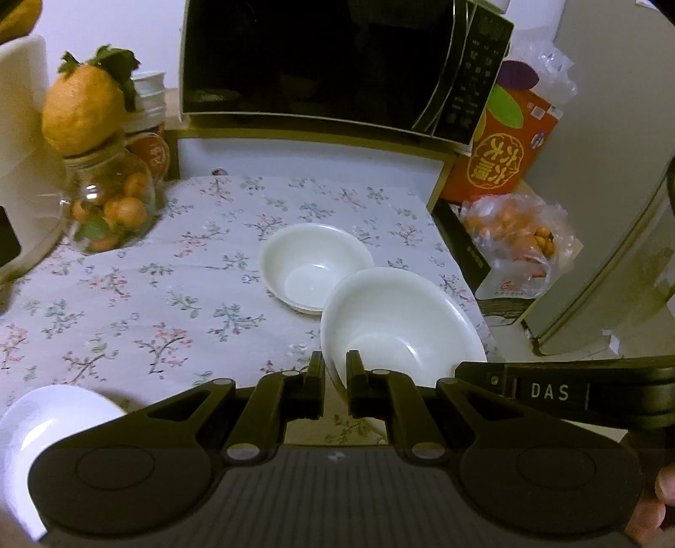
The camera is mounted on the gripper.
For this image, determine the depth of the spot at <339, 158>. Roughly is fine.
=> 48 cm.
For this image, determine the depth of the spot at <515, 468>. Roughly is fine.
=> 5 cm.
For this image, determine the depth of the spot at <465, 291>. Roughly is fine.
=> 37 cm.
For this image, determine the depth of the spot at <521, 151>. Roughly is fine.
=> 61 cm.
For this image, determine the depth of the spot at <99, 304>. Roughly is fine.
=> 26 cm.
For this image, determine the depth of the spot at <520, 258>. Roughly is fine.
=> 53 cm.
